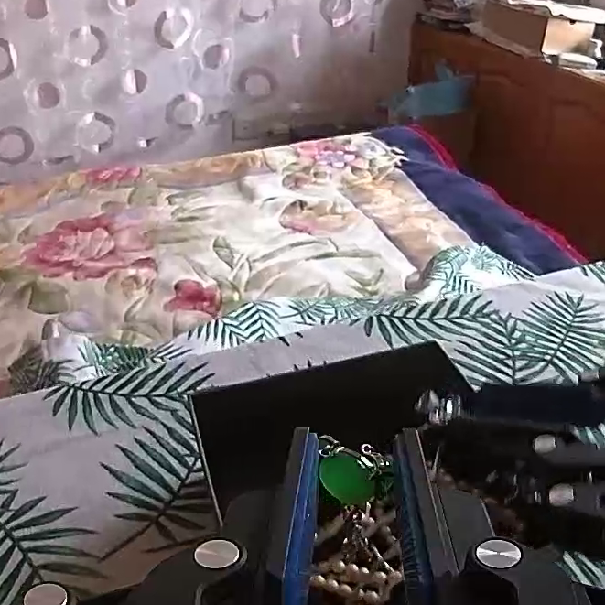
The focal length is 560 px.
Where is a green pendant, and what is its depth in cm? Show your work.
Pixel: (345, 474)
Opposite edges: (338, 451), (356, 504)
Apparent size = sqrt((356 - 338)^2 + (504 - 451)^2) = 56 px
True size ≈ 1.3 cm
Distance from the camera = focal length * true size / apparent size = 560 * 1.3 / 56 = 13.0 cm
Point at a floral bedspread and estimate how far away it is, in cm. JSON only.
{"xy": [131, 255], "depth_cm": 97.4}
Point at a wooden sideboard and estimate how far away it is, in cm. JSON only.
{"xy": [604, 160], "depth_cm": 146.8}
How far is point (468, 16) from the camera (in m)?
1.883
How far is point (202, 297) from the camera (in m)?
0.871
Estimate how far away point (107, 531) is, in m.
0.242
